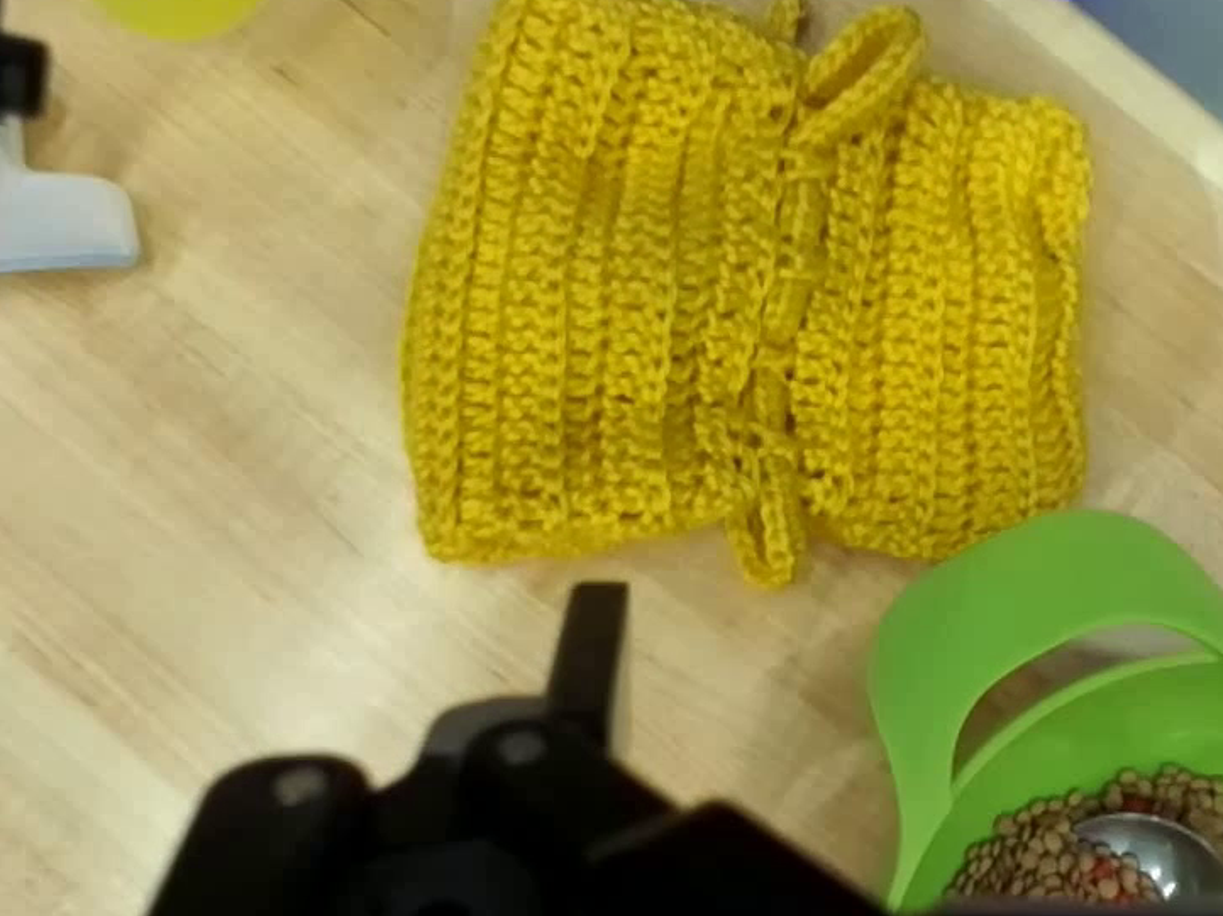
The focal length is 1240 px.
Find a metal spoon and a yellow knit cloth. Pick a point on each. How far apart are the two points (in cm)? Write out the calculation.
Metal spoon: at (1191, 872), depth ≈ 36.0 cm
Yellow knit cloth: at (739, 322), depth ≈ 34.9 cm
Gap in the image plane ≈ 20.5 cm
Depth gap = 36.0 − 34.9 = 1.1 cm
Total distance = √(gap in the image plane² + depth gap²) = √(20.5² + 1.1²) = 20.5 cm
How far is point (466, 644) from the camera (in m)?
0.365
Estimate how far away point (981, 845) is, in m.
0.361
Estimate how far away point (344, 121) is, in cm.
38.0
